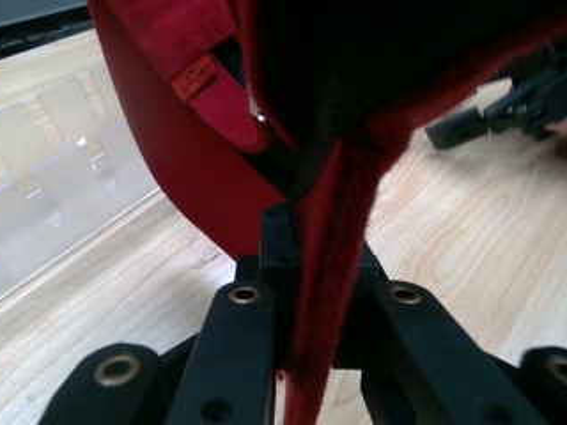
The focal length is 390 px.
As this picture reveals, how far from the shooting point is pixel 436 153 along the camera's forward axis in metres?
0.348

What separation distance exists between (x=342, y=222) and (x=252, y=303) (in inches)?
0.93

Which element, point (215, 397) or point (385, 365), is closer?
point (215, 397)

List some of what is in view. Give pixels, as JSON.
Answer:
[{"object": "clear plastic sheet", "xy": [2, 202]}]

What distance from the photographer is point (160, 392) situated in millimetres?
58

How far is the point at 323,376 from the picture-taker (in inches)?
3.04

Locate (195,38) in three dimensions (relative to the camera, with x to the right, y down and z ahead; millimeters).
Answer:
(-30, -59, 129)

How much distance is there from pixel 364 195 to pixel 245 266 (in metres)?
0.041

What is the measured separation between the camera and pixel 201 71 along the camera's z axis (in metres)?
0.129

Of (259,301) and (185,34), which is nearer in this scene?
(259,301)

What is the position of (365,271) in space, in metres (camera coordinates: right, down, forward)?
(0.017, 0.012, 0.082)

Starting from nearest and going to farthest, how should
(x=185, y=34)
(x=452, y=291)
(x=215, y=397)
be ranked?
(x=215, y=397) < (x=185, y=34) < (x=452, y=291)

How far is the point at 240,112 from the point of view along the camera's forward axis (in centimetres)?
12.4

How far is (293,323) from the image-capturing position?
0.081m

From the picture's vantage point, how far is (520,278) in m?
0.257

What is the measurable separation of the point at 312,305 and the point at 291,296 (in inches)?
0.41

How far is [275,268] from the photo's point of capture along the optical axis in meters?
0.080
